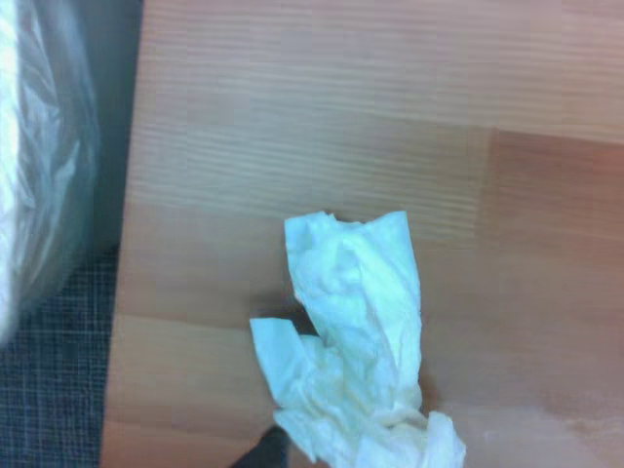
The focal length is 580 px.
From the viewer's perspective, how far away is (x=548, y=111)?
9.81 inches

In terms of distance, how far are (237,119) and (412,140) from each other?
77 millimetres

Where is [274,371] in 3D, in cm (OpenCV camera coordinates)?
(-2.0, 5.8, 24.9)

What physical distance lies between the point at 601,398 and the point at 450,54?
0.164 meters

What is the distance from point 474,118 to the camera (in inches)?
9.90

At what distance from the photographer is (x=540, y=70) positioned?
0.248 m

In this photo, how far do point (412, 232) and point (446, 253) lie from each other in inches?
0.67

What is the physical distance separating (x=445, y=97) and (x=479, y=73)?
0.017 metres

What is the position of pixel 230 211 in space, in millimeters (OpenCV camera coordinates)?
(-40, -11, 258)

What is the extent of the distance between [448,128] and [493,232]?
0.049m

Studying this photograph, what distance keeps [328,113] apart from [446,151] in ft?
0.176

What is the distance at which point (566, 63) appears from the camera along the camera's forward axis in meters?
0.248

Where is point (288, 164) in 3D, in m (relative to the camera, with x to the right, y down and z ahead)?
(-0.014, -0.032, 0.256)

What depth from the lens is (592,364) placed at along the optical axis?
257 mm

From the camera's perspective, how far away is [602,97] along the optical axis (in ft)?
0.813

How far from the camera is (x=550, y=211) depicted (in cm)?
25.3

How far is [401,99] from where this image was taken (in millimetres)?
252

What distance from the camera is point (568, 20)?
0.247 metres
